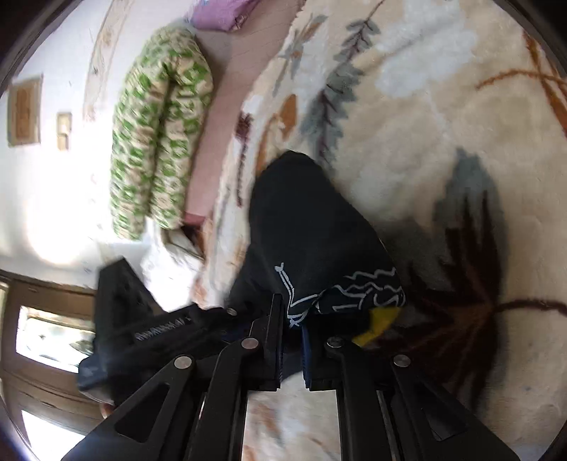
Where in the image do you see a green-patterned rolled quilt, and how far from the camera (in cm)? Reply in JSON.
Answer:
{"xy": [159, 134], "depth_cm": 34.7}

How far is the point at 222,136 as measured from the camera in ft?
1.400

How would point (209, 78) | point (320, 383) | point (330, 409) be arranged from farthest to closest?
point (209, 78) → point (330, 409) → point (320, 383)

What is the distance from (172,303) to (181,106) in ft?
2.059

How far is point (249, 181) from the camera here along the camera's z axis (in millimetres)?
314

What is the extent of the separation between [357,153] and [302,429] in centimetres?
22.9

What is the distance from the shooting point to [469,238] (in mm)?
68

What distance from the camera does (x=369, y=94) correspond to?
119mm

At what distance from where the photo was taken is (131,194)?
371 millimetres

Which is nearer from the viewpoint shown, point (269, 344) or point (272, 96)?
point (269, 344)

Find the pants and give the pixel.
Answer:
(312, 227)

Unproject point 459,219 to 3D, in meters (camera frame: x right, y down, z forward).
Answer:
(0.073, -0.011, 0.072)

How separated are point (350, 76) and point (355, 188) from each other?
3.89 inches

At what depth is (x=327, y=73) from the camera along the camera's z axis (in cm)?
15.9

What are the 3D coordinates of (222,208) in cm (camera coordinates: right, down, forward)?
(-15.0, -8.1, 46.7)

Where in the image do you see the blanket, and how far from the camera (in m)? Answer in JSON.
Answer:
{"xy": [425, 124], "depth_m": 0.084}

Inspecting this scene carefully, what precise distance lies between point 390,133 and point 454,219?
0.065 metres

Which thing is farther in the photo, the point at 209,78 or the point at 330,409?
the point at 209,78

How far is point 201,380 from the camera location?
6.3 cm

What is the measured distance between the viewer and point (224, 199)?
454 millimetres
